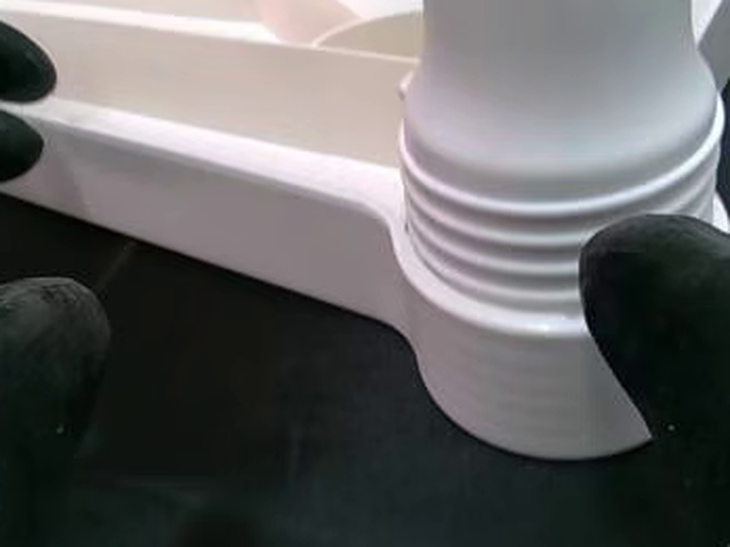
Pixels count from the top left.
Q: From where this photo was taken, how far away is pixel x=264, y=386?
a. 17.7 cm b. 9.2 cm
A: a
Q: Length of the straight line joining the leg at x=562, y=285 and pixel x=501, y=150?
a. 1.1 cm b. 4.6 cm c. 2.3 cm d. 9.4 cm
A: c
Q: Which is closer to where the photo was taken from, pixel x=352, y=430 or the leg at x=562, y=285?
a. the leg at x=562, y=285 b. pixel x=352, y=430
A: a
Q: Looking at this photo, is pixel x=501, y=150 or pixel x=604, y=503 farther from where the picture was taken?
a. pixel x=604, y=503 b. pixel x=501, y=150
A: a
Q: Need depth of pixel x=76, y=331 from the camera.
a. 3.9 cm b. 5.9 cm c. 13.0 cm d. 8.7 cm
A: d
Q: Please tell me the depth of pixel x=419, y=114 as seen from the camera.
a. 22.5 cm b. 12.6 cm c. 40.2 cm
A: b
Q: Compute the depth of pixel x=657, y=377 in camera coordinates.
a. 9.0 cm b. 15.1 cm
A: a
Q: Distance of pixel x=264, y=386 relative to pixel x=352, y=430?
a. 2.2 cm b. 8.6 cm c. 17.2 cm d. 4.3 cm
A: a
